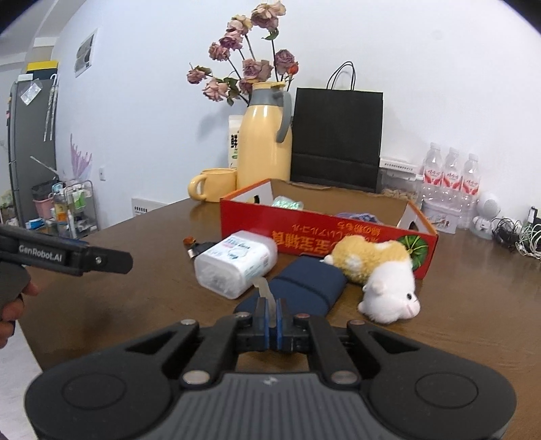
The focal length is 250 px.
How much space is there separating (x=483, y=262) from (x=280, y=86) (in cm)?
61.3

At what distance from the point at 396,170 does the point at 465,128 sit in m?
0.315

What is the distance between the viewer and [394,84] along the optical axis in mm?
579

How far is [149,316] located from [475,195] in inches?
31.52

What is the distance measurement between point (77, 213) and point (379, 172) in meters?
1.900

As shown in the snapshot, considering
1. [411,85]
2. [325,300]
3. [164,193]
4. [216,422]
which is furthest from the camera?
[164,193]

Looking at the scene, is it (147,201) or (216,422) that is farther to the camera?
(147,201)

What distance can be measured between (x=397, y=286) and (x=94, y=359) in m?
0.254

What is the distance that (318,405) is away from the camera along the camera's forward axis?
0.046 metres

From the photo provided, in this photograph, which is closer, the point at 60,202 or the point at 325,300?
the point at 325,300

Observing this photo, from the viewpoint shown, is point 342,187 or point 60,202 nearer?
point 342,187

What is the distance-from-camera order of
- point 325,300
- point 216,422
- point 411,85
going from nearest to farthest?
point 216,422 < point 325,300 < point 411,85

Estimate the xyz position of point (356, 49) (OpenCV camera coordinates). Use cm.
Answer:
(26.5, -61.0, 57.9)

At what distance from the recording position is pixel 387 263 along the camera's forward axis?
10.28 inches

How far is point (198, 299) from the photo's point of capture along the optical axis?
268mm

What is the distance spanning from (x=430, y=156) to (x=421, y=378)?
0.752 m

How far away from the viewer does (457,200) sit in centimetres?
56.9

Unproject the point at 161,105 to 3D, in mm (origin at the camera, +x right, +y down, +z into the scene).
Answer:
(-519, -652, 976)

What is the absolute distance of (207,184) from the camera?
0.617m

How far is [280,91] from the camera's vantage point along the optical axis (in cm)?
50.8

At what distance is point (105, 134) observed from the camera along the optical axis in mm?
1237

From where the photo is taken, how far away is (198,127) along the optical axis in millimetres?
936

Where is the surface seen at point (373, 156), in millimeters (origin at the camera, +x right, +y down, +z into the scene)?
(266, -228, 589)
